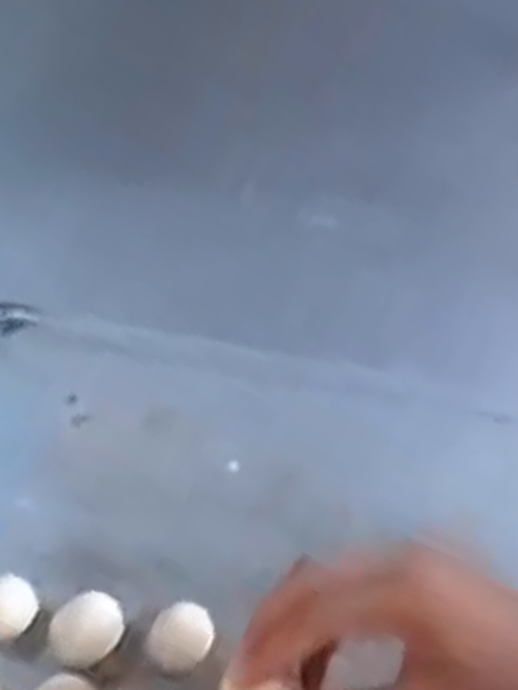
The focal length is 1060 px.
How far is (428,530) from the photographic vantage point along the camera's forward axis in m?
0.646

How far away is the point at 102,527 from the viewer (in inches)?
25.88

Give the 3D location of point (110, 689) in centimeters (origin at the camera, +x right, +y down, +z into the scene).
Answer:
(-8.4, 19.6, 60.5)

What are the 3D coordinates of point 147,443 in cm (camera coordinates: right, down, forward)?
(-7.2, 6.4, 68.4)

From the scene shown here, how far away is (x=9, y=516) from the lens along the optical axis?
648mm

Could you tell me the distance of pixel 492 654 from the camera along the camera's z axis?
1.410 ft

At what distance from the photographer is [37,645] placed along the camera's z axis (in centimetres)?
60.0

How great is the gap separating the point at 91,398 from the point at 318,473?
15.6cm

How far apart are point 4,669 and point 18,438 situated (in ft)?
0.490

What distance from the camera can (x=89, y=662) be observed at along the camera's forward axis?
593 millimetres

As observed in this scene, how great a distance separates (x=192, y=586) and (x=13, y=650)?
113 millimetres

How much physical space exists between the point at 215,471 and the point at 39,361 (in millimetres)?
141

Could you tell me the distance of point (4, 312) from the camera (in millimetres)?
748

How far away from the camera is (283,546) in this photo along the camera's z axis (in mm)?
660

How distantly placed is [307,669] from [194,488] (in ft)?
0.744

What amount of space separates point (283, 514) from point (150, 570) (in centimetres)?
8.9

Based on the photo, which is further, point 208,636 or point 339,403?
point 339,403

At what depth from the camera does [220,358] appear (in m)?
0.718

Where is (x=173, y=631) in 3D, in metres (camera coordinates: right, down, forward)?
(-0.047, 0.159, 0.588)

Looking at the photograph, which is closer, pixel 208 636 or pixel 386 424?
pixel 208 636
